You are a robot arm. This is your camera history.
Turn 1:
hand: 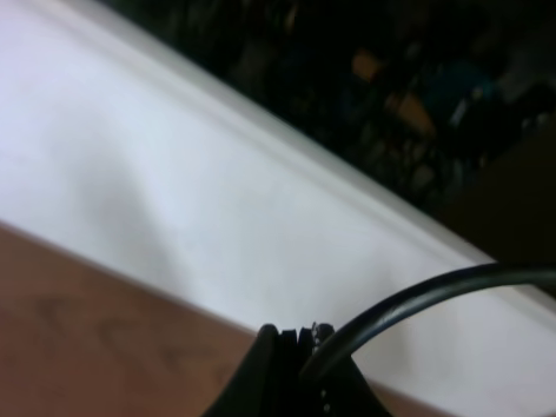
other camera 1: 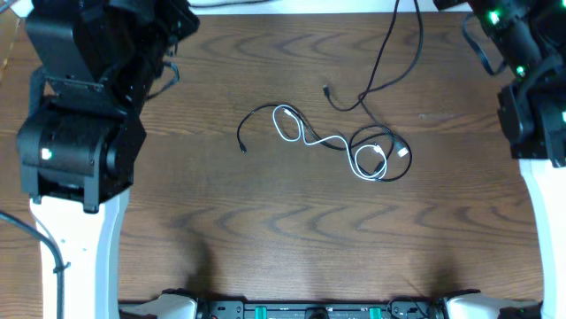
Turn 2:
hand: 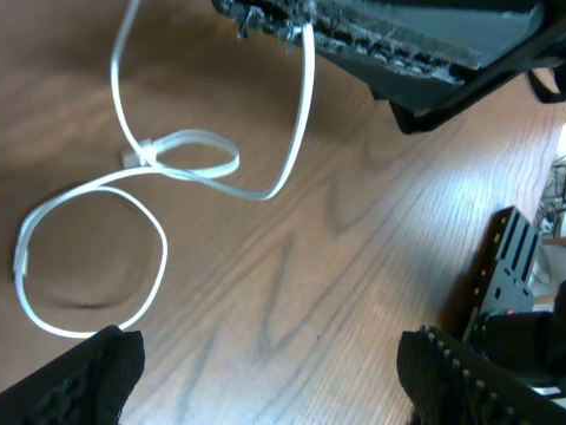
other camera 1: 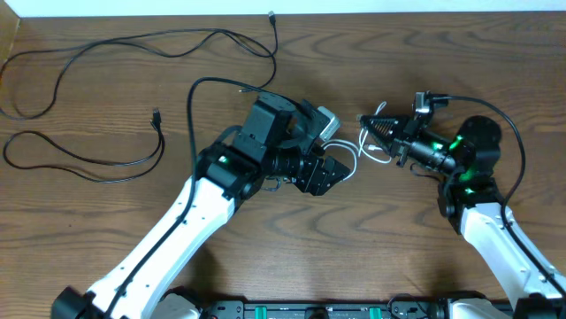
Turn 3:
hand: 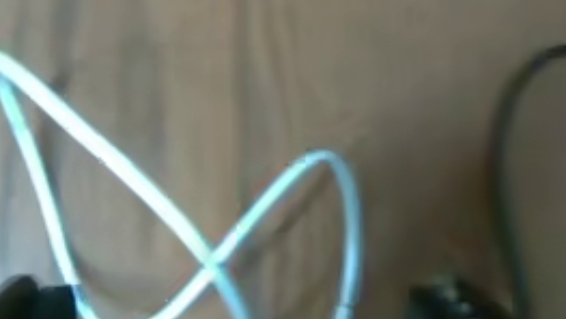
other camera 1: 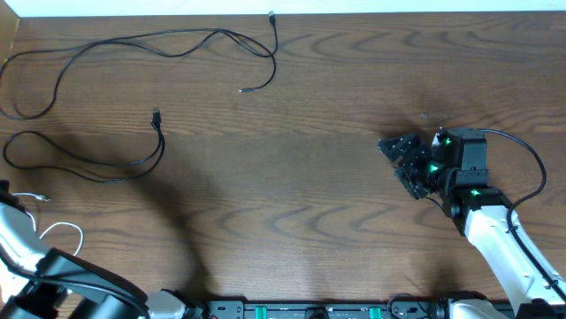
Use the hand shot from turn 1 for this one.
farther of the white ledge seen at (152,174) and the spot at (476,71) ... spot at (476,71)
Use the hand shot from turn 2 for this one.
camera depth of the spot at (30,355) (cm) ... 24
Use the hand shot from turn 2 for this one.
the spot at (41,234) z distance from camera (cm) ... 26
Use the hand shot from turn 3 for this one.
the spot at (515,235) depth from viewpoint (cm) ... 29
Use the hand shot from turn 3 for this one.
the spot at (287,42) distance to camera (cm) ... 28
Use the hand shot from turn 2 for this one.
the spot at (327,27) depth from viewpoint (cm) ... 10
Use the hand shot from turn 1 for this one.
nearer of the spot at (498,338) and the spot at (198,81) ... spot at (198,81)
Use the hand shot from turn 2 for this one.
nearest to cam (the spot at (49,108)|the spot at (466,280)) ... spot at (49,108)
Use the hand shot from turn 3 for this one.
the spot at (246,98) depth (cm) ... 27
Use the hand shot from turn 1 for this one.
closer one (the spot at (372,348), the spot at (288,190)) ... spot at (288,190)
